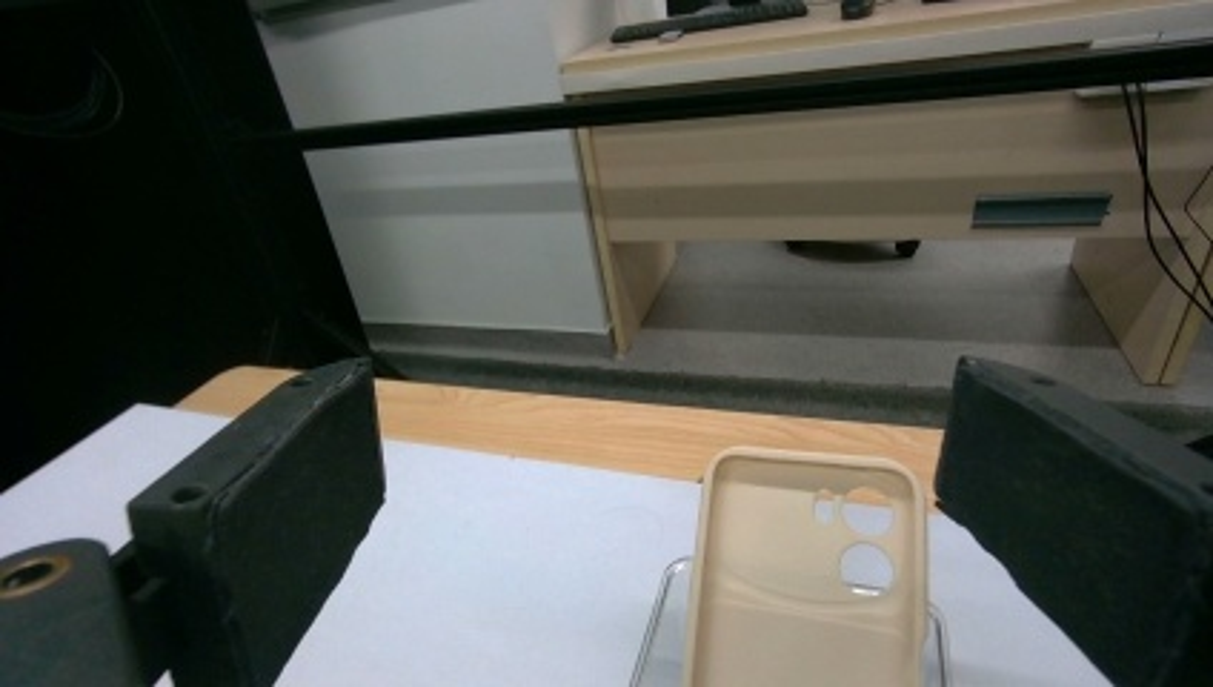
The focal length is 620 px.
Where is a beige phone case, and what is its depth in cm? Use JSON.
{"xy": [811, 548], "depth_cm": 23.5}
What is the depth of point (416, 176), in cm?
157.9
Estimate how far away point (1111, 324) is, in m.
1.46
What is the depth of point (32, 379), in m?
1.16
